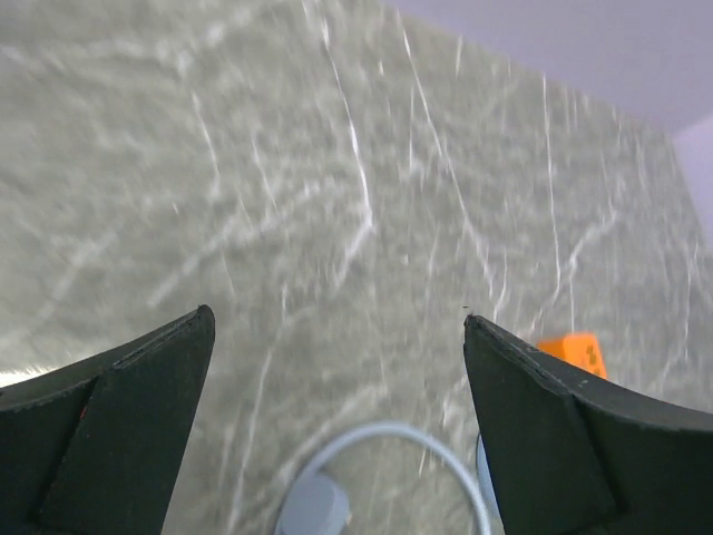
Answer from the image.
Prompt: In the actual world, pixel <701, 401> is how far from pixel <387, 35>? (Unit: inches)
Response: It comes to 22.1 in.

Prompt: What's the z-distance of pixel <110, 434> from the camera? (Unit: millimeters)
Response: Maybe 88 mm.

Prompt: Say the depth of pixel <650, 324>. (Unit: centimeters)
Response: 52.0 cm from the camera.

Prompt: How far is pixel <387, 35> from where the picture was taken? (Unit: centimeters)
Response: 44.5 cm from the camera.

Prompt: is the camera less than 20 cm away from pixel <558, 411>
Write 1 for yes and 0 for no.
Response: 1

